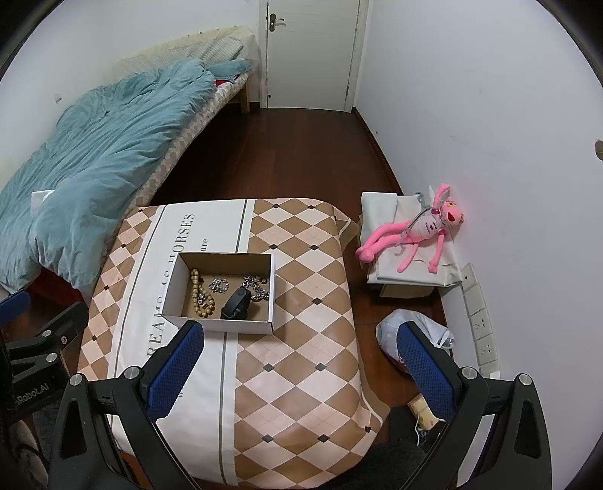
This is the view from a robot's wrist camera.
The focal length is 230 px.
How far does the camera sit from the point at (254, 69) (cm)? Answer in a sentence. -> The estimated depth of the point at (254, 69) from the camera is 151.6 centimetres.
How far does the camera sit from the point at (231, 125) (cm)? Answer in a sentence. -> The estimated depth of the point at (231, 125) from the camera is 170.6 centimetres.
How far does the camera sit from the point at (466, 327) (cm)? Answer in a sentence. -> The estimated depth of the point at (466, 327) from the camera is 61.6 centimetres.
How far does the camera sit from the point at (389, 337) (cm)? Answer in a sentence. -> The estimated depth of the point at (389, 337) from the camera is 70.9 centimetres.
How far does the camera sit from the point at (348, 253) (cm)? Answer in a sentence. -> The estimated depth of the point at (348, 253) from the camera is 99.1 centimetres.
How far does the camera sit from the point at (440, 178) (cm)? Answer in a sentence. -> The estimated depth of the point at (440, 178) from the camera is 78.0 centimetres.
